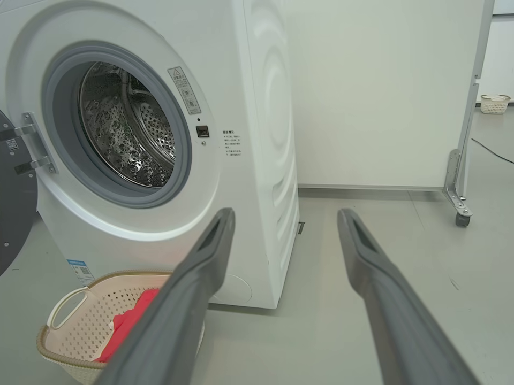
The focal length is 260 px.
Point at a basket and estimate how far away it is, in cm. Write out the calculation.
Position in the image: (72, 341)
Opposite edges: (59, 364), (127, 270)
Span in pixels = sqrt((127 - 59)^2 + (364 - 270)^2) = 116 px
Physical span ≈ 23.9 cm
Depth = focal length * physical span / span in pixels = 260 * 23.9 / 116 = 53.6 cm
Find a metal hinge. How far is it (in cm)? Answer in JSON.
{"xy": [27, 131], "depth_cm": 54.8}
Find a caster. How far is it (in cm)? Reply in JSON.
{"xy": [462, 220], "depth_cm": 92.3}
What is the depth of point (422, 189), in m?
1.077
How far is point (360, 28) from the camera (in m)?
0.858
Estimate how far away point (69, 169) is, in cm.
59.6
